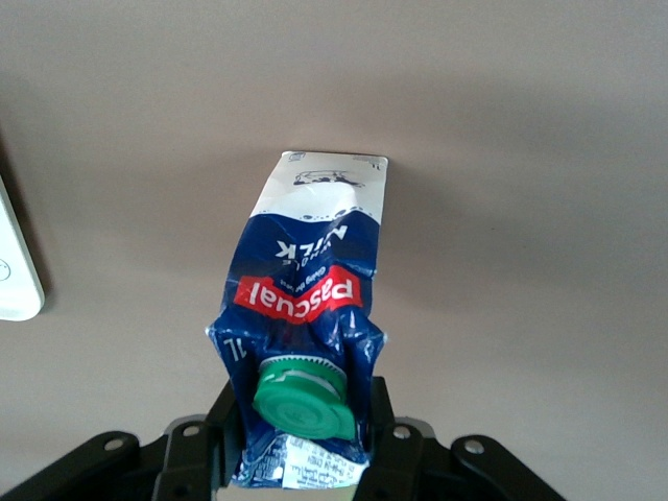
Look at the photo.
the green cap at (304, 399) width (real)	3.1 centimetres.
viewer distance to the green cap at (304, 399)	13.0 centimetres.
